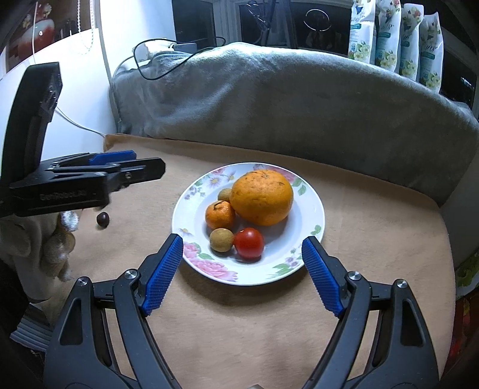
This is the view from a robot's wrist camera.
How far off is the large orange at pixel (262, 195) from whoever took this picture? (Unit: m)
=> 0.188 m
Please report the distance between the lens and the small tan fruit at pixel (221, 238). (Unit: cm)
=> 19.0 cm
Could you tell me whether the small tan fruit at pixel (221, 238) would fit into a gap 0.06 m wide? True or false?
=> True
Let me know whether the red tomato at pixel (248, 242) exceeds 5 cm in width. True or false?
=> False
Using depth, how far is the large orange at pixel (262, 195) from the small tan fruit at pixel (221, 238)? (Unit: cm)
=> 6.2 cm
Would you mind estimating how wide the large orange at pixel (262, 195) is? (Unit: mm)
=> 69 mm
